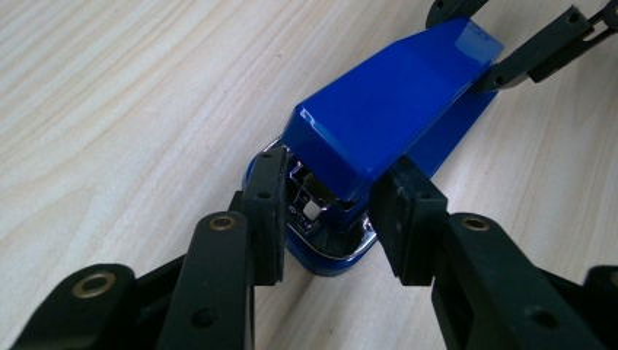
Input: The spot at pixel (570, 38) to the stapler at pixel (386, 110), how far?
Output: Roughly 8.9 cm.
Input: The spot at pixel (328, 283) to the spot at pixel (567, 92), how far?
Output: Roughly 17.1 cm.
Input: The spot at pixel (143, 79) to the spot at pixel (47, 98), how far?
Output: Roughly 3.9 cm.
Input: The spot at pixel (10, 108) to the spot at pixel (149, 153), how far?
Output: Roughly 6.0 cm.
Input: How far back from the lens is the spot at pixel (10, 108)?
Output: It's about 13.0 cm away.
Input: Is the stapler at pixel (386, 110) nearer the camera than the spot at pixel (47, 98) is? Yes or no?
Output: Yes
